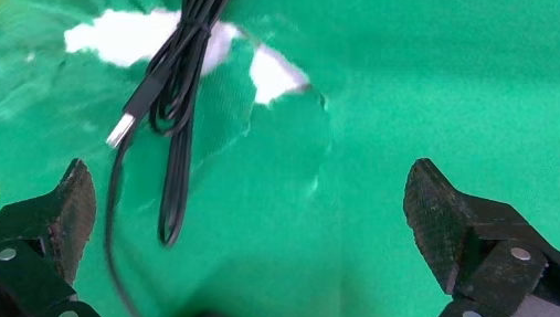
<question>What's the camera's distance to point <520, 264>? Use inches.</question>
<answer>Maybe 4.1 in.</answer>
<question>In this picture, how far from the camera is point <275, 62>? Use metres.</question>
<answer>That's 0.187 m.</answer>
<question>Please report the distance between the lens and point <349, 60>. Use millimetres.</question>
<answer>202 mm or so.</answer>
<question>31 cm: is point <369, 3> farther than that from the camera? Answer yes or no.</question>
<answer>no</answer>
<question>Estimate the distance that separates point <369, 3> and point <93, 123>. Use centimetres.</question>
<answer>About 12.3 cm apart.</answer>
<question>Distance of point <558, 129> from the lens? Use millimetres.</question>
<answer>Its depth is about 250 mm.</answer>
